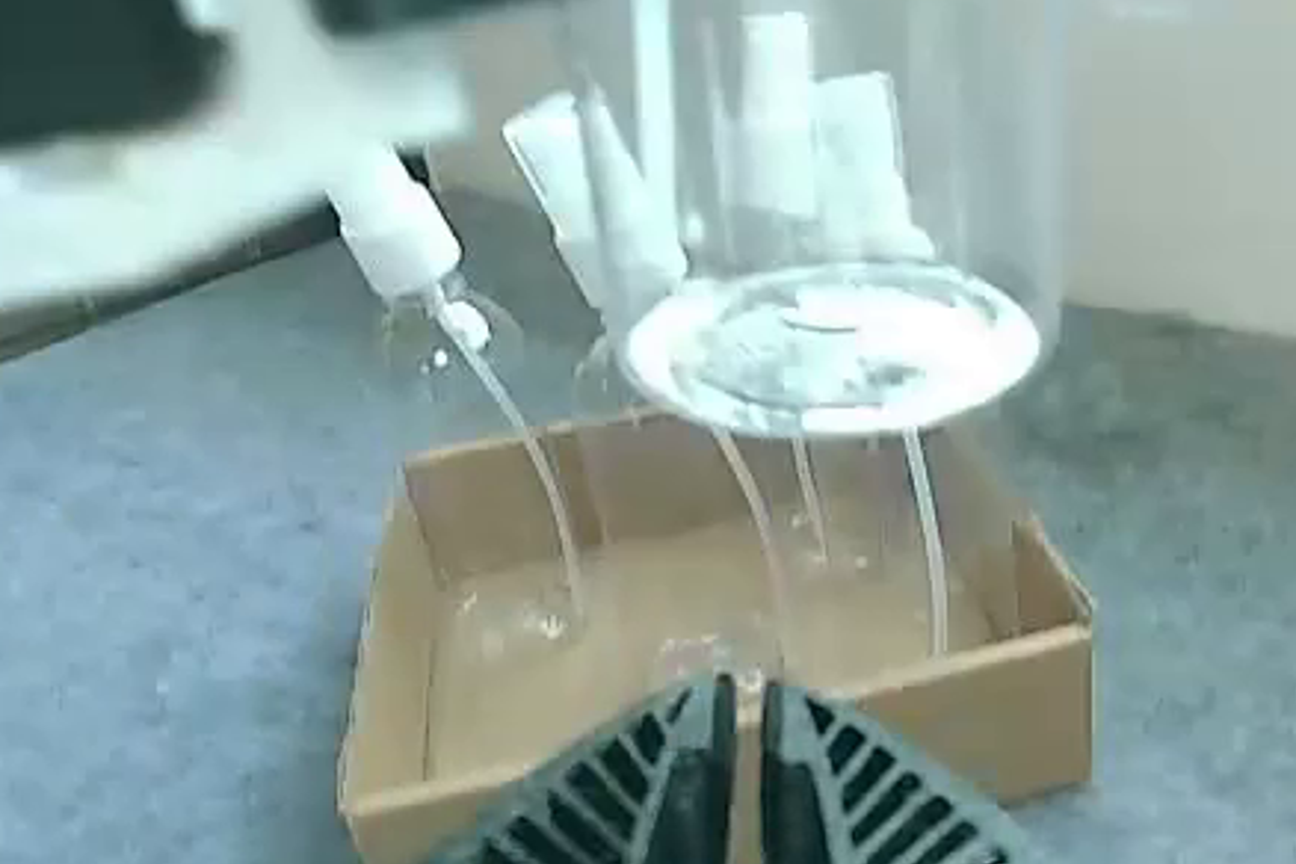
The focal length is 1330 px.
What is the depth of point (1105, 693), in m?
0.320
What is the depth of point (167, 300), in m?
0.653
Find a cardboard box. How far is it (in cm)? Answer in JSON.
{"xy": [448, 717], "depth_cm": 33.8}
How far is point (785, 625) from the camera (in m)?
0.357
